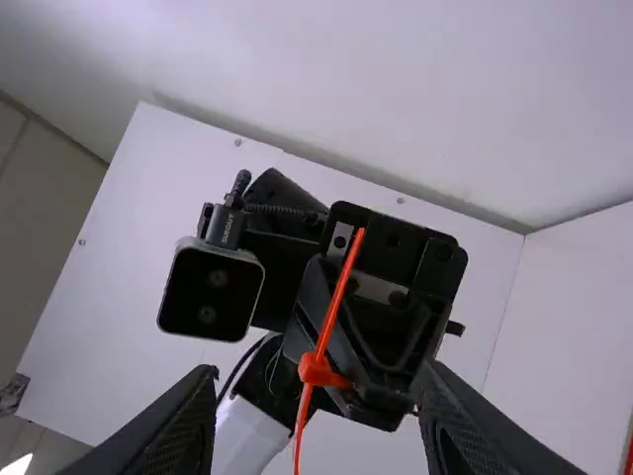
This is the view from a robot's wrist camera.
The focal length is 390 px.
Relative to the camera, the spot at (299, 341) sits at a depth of 165 mm.
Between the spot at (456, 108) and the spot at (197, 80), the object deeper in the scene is the spot at (197, 80).
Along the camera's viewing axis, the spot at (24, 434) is 2178 mm out.
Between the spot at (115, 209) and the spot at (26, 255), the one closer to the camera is the spot at (115, 209).
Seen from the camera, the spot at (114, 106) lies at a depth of 1169 mm.
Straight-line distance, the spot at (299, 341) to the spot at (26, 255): 2187 mm.
